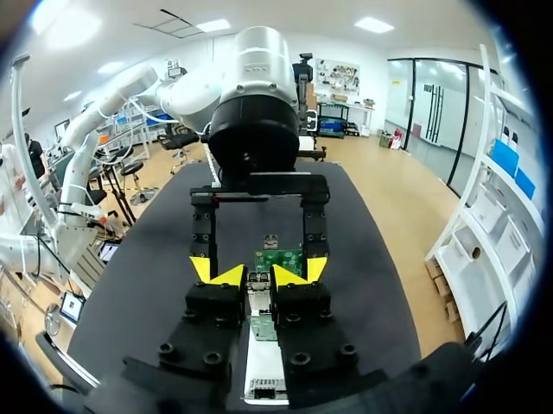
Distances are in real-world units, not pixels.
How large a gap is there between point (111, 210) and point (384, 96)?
228.68 inches

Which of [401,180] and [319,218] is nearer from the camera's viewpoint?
[319,218]

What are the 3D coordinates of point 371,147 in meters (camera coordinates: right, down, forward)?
(2.071, -1.044, 3.036)

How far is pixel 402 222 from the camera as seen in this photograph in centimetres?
141.1

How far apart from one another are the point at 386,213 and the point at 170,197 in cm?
181.8

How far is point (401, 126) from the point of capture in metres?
3.130

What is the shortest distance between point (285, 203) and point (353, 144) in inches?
131.34

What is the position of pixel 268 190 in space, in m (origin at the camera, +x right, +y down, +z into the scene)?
(0.003, -0.010, 0.166)

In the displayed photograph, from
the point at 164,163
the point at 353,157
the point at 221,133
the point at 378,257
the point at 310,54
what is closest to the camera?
the point at 221,133

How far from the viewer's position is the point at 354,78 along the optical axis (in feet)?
10.166

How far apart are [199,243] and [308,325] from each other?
0.423 ft

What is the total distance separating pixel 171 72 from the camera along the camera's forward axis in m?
3.041

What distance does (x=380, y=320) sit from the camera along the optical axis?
0.216 meters

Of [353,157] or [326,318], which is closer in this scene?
[326,318]

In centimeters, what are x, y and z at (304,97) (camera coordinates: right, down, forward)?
(50.8, -134.8, 204.7)

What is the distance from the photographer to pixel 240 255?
0.363m

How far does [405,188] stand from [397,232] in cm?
96.0

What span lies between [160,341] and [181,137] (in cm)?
238.1

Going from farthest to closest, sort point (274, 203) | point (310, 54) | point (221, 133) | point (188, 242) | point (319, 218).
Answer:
point (310, 54)
point (274, 203)
point (188, 242)
point (319, 218)
point (221, 133)

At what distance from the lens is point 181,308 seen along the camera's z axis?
0.259 m

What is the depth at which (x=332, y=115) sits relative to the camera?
360.9 centimetres

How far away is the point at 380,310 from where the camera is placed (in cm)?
23.2

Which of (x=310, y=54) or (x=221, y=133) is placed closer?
(x=221, y=133)
